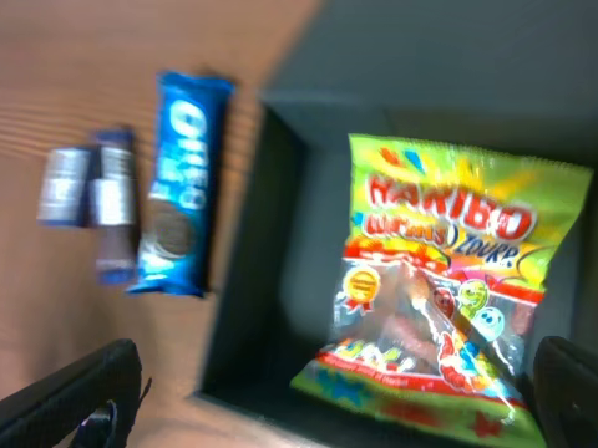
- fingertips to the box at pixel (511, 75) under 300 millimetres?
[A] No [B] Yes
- B
